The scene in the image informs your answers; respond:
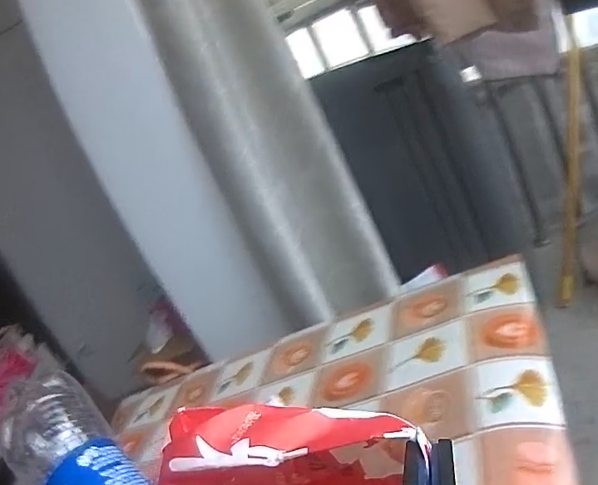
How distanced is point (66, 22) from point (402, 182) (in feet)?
2.894

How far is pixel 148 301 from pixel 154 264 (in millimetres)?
888

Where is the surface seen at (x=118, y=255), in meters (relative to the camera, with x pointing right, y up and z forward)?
(-0.765, -0.026, 2.087)

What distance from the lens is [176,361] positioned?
4.516 ft

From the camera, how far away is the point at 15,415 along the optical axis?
265mm

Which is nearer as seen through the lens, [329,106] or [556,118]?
[329,106]

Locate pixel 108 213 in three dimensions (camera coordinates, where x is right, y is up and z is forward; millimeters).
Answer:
(-788, 142, 2026)

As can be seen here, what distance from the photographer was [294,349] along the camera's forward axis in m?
0.719

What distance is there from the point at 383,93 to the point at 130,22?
580 mm

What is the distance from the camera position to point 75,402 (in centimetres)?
27.1

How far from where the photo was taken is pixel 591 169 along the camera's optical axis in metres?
1.452

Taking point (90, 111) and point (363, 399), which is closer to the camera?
point (363, 399)

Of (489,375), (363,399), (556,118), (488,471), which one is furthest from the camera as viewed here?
(556,118)

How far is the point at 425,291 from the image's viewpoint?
667mm

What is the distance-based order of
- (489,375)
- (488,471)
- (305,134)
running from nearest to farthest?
(488,471) < (489,375) < (305,134)

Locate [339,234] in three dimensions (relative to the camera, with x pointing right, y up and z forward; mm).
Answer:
(85, 16, 1079)

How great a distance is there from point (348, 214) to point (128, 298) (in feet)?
4.618

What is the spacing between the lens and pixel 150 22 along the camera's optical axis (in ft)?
3.371

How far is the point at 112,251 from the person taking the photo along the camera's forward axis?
208.8 cm

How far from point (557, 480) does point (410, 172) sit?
2.668ft

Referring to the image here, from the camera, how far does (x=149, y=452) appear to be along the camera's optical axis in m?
0.688

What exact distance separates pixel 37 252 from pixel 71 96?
1.340m

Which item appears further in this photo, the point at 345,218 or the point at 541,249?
the point at 541,249
